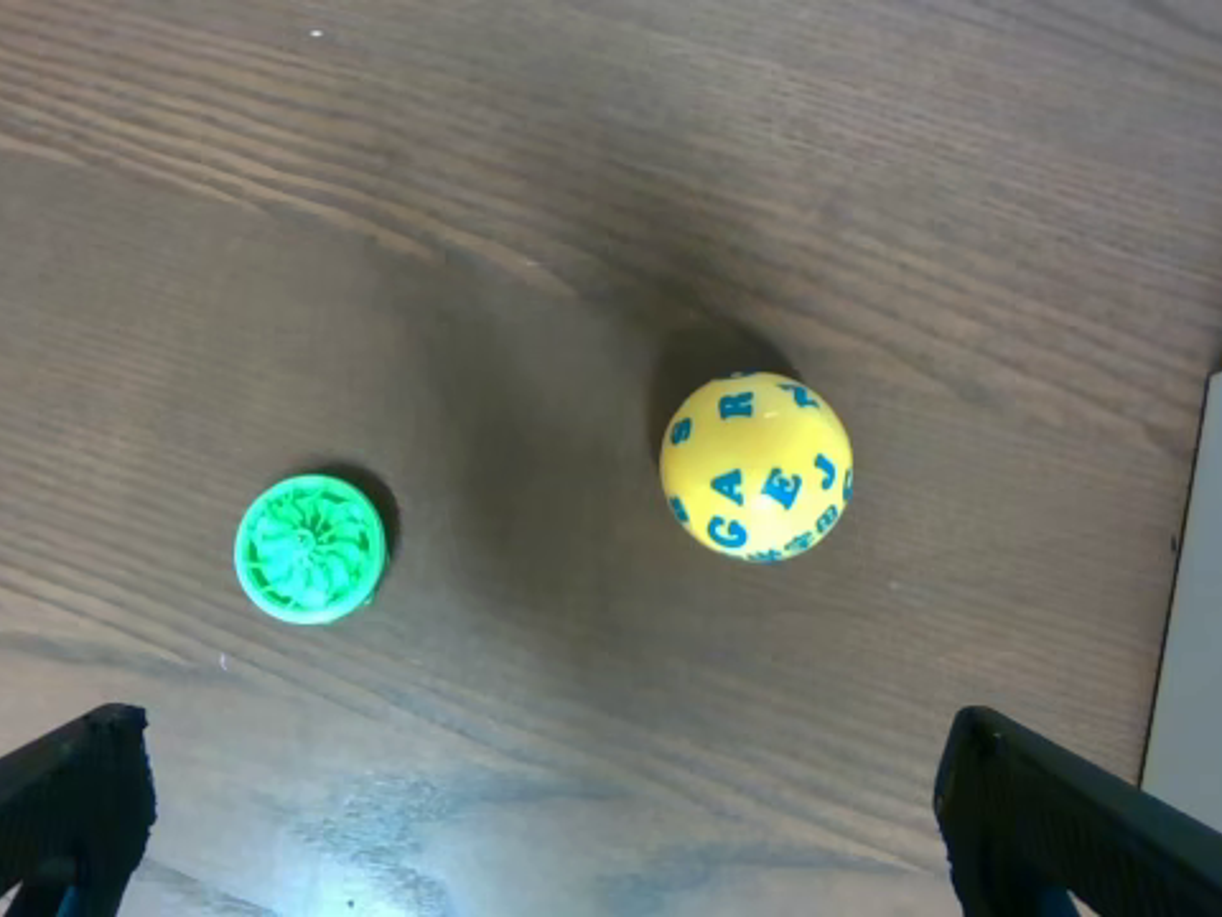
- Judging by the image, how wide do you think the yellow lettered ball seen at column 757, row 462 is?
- I'd estimate 0.062 m.
